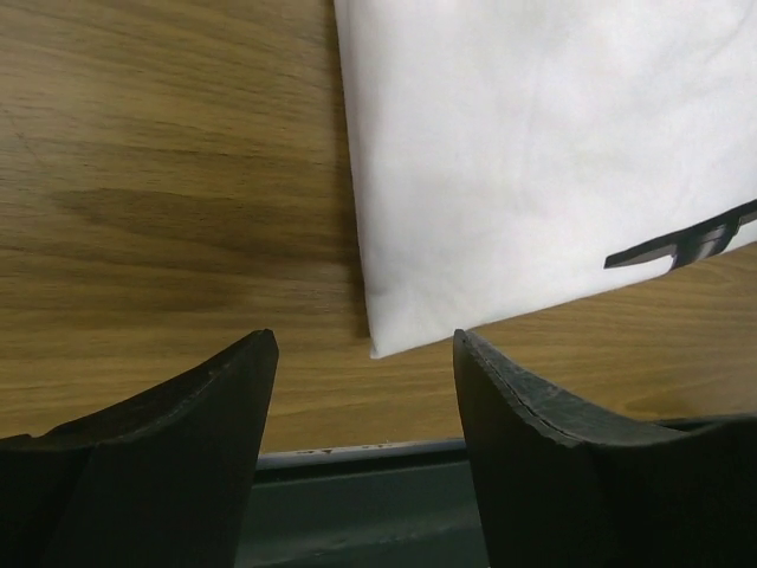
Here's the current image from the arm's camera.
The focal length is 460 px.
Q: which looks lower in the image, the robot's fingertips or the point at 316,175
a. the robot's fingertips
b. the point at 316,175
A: a
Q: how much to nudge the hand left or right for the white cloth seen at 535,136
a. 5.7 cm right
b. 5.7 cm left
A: a
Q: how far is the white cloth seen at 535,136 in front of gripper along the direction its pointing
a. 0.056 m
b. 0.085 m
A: a
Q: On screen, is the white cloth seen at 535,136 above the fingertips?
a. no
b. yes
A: b
